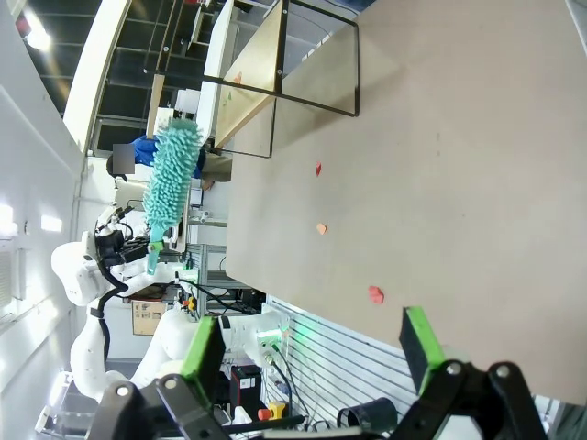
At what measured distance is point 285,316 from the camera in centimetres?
106.0

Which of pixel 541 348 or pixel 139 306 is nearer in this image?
pixel 541 348

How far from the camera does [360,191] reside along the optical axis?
533mm

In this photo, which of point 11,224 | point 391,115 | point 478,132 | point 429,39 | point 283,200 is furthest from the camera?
point 11,224

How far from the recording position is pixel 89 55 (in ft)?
12.799

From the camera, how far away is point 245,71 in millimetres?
624

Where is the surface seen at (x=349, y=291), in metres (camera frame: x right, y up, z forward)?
(0.093, -0.108, 0.541)

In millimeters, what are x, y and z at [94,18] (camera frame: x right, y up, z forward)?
(-3086, 3203, 3690)

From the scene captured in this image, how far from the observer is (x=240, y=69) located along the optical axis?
0.664 meters

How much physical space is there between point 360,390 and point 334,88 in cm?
66.5

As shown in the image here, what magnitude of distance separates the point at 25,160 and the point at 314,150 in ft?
10.920

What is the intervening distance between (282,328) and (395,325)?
2.198 ft

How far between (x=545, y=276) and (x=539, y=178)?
0.097m

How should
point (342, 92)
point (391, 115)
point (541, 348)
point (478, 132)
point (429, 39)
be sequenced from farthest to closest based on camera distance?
point (342, 92), point (391, 115), point (429, 39), point (478, 132), point (541, 348)

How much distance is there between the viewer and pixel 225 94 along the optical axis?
78.1cm

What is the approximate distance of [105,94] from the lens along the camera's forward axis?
4.330 metres

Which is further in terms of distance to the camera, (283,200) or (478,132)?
(283,200)

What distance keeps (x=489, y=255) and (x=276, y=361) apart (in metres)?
0.848

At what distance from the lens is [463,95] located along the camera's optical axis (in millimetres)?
349

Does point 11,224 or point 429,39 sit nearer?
point 429,39

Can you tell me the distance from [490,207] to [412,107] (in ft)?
0.636

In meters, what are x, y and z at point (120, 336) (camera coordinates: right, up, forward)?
(-2.803, -1.786, 4.625)

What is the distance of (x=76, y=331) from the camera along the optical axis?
461.3cm
